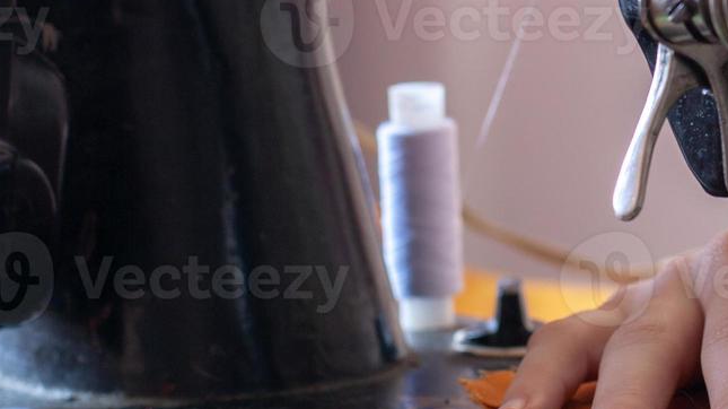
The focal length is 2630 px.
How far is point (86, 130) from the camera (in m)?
0.566
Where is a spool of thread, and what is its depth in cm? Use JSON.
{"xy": [422, 207], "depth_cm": 69.7}
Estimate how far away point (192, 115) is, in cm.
56.8
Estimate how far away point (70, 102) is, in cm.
56.6
